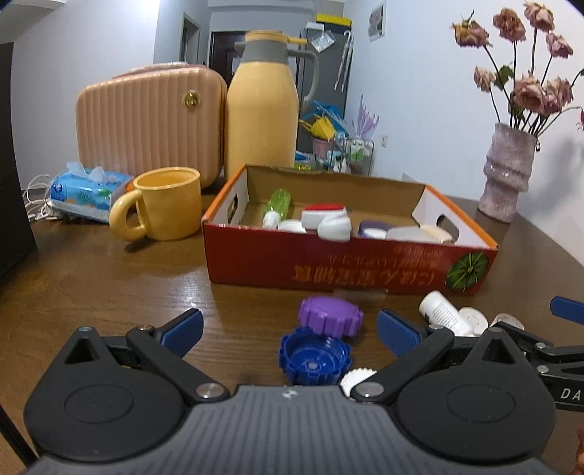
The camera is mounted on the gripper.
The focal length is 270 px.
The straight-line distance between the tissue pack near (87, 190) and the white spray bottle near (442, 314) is 49.4 cm.
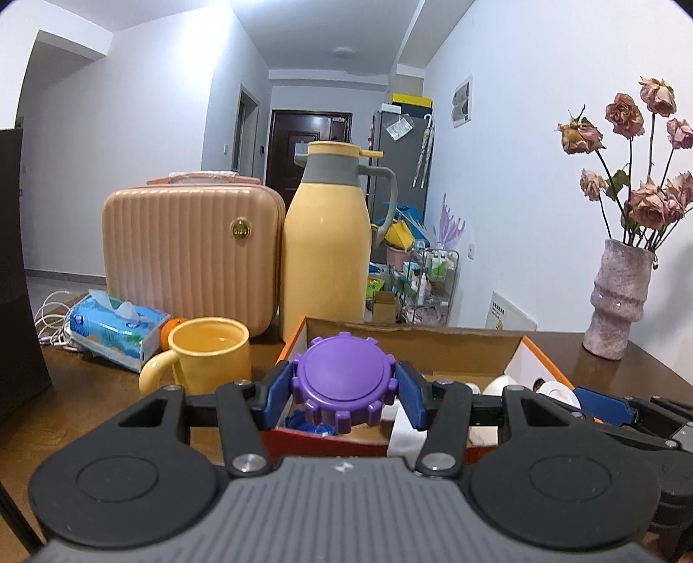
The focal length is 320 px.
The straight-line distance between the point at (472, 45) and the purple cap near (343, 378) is 248.2 cm.
